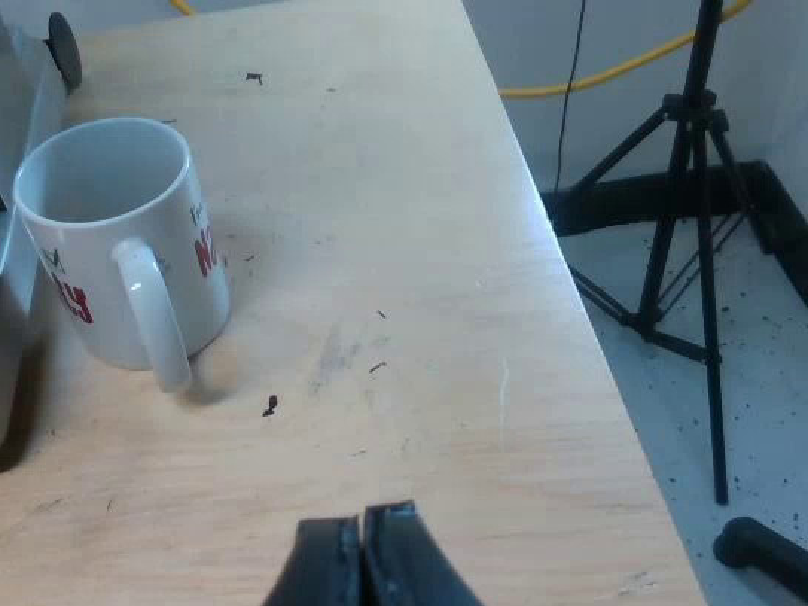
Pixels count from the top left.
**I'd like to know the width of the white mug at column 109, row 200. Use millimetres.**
76 millimetres

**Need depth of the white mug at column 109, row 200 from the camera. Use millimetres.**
465 millimetres

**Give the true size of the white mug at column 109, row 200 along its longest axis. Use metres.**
0.139 metres

